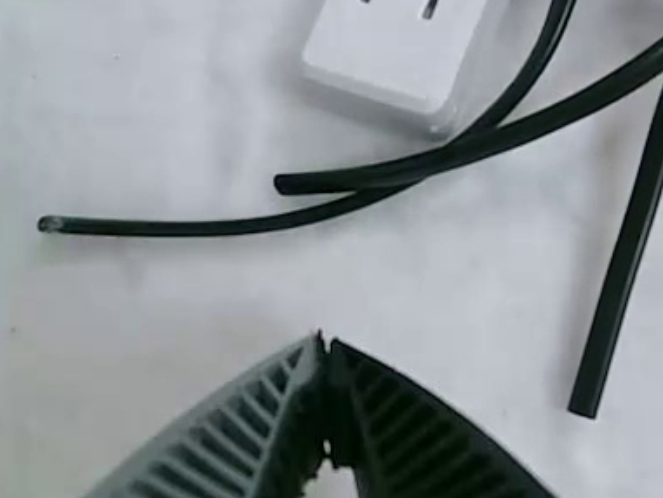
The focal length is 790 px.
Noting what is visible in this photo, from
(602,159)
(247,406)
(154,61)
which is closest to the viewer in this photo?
(247,406)

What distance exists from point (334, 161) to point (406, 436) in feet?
0.178

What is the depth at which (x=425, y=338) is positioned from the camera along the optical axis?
0.433 feet

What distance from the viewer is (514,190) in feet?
0.431

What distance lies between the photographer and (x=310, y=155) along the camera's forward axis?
5.51 inches

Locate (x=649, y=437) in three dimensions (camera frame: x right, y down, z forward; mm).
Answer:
(49, 29, 123)

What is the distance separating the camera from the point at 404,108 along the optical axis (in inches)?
4.78

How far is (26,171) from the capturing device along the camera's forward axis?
15.2 centimetres

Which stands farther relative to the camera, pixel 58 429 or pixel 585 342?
pixel 58 429

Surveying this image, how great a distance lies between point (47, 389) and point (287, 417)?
5.9 centimetres

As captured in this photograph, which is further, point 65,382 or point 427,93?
point 65,382

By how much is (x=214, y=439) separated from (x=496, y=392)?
49 mm

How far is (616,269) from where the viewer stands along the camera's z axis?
0.396 ft

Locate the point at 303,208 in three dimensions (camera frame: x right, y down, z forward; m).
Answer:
(-0.005, -0.007, 0.139)

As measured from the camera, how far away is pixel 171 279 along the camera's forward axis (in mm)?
143

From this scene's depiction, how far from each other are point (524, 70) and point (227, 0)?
5.9cm

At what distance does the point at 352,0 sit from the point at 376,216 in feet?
0.119

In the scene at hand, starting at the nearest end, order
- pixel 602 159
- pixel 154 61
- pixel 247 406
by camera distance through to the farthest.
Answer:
1. pixel 247 406
2. pixel 602 159
3. pixel 154 61

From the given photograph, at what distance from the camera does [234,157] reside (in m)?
0.143

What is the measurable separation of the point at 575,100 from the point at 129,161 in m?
0.081

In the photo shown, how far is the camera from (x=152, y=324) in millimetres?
143

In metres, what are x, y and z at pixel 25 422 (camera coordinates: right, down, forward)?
(-0.055, 0.031, 0.146)
